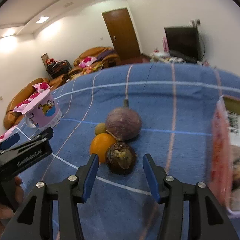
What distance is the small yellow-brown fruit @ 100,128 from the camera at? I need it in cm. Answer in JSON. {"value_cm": 17.0}
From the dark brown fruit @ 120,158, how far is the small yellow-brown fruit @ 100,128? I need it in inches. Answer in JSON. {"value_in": 2.7}
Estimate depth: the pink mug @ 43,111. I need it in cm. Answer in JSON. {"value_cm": 23.1}
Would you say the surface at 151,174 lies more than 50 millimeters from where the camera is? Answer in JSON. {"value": true}
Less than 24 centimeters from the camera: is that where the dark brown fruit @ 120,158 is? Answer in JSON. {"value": true}
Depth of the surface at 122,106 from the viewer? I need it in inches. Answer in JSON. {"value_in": 8.6}
